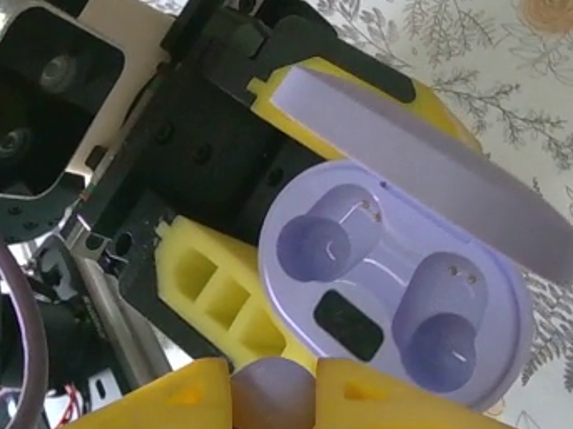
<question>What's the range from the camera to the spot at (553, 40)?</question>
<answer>~0.340 meters</answer>
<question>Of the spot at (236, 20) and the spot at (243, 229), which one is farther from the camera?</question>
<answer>The spot at (243, 229)</answer>
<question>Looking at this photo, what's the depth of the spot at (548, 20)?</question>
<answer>~0.345 meters</answer>
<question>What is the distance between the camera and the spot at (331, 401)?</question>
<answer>~0.080 meters</answer>
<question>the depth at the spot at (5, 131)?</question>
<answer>~0.124 meters</answer>
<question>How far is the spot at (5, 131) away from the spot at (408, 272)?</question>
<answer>~0.083 meters</answer>
